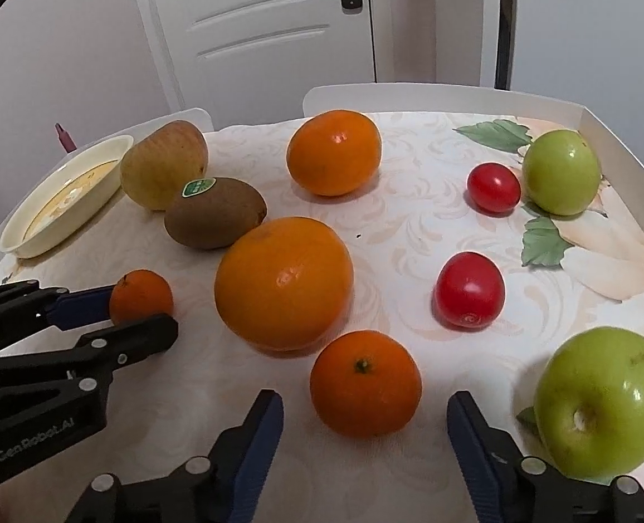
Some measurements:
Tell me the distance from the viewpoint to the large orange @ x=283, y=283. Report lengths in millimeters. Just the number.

117

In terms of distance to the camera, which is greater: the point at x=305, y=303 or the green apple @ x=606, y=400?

point at x=305, y=303

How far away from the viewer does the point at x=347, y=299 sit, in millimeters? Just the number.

131

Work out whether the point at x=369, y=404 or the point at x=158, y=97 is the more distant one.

point at x=158, y=97

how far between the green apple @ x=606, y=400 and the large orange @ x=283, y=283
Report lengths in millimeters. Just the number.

109

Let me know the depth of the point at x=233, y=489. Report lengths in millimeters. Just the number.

62

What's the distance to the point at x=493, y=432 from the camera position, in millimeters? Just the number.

76

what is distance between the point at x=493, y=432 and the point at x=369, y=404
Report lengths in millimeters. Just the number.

38

